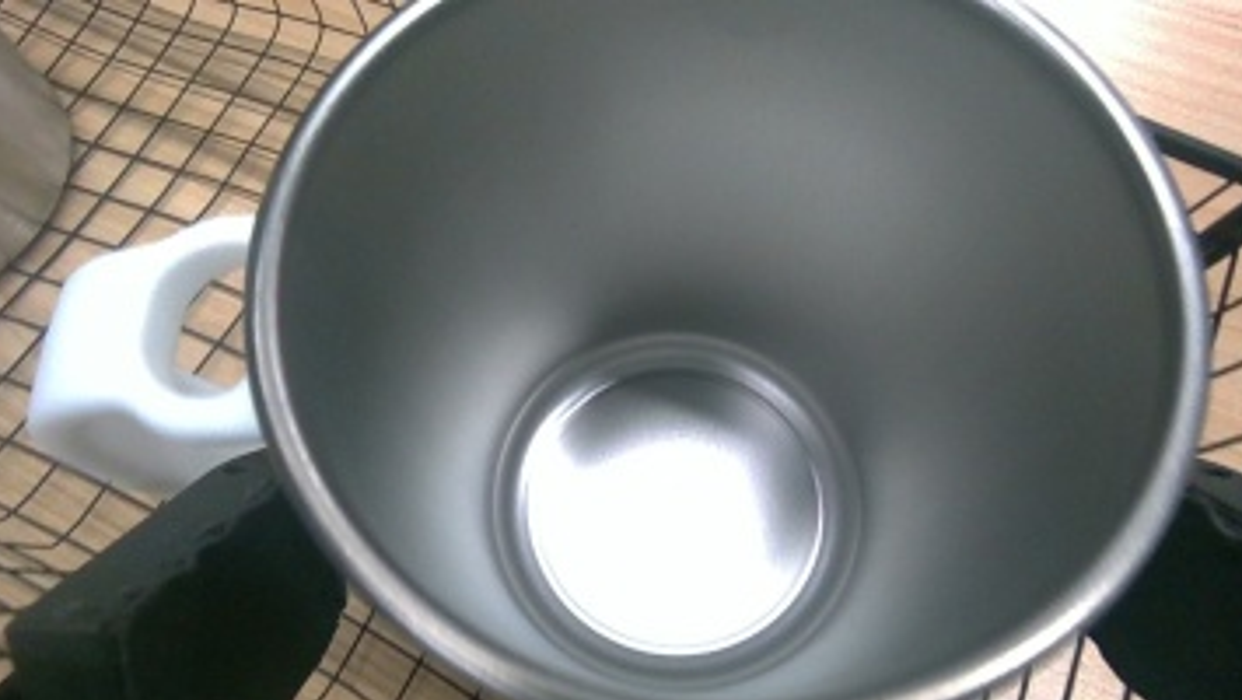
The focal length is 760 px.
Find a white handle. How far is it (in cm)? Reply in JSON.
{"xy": [131, 418], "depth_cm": 7.9}
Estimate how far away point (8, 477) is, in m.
0.166
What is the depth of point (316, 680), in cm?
15.3
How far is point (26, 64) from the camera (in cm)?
18.2
